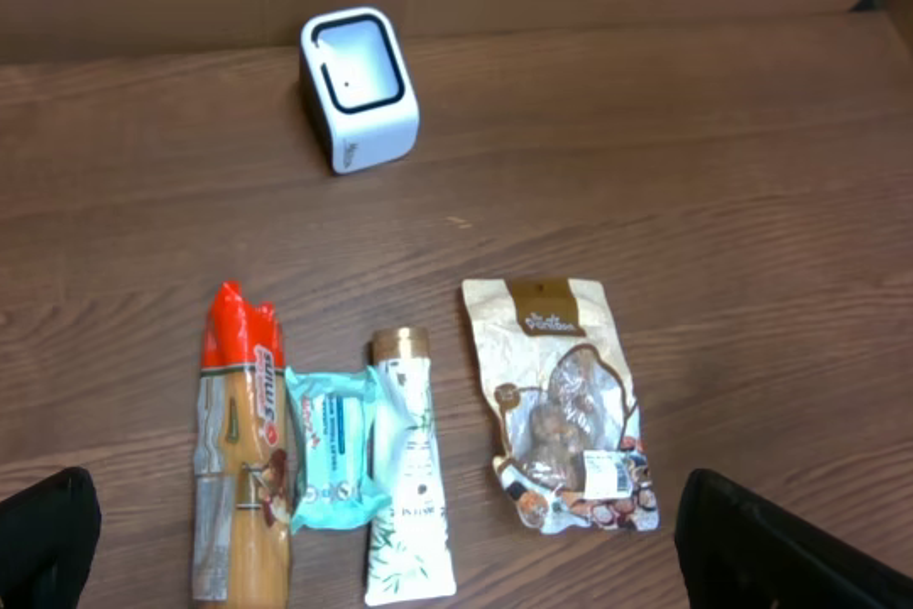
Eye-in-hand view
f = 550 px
gripper pushed 0.17 meters where it points... still short of the teal packet located at [337, 398]?
yes
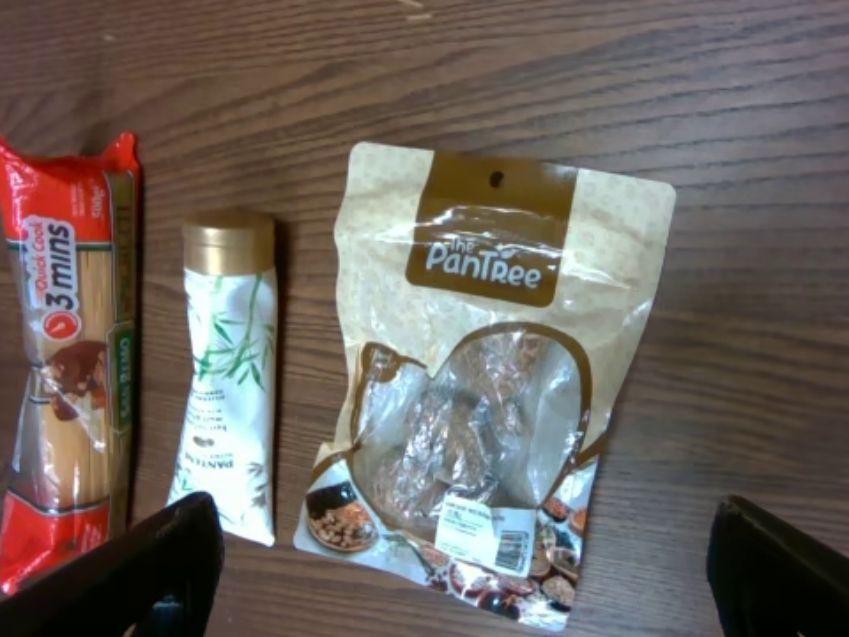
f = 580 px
gripper pushed 0.5 meters where it points... still short of the gold cap located at [229, 236]?
no
